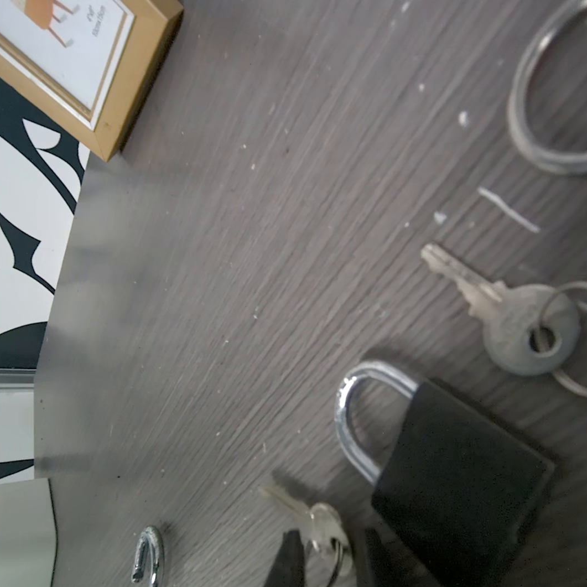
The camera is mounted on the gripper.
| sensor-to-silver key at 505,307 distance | 76 millimetres. |
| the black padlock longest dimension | 50 millimetres. |
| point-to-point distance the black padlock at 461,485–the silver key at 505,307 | 34 millimetres. |
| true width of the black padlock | 31 millimetres. |
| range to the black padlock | 69 millimetres. |
